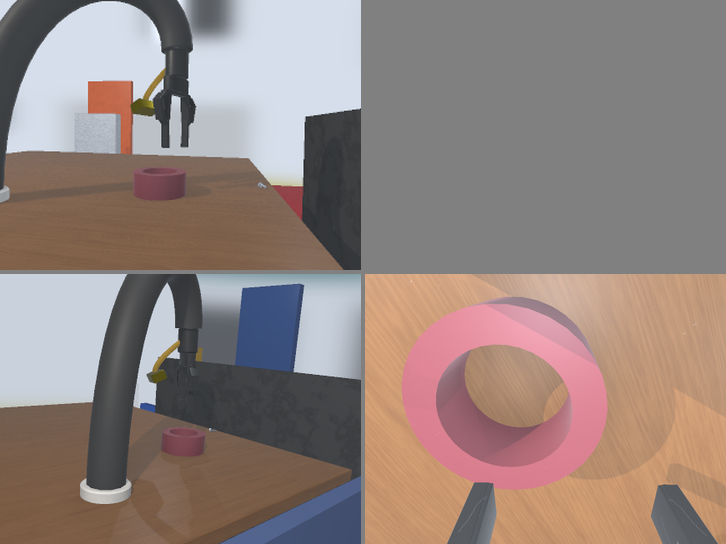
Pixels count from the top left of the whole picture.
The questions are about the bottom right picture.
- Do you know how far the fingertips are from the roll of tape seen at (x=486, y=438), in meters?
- approx. 0.094 m
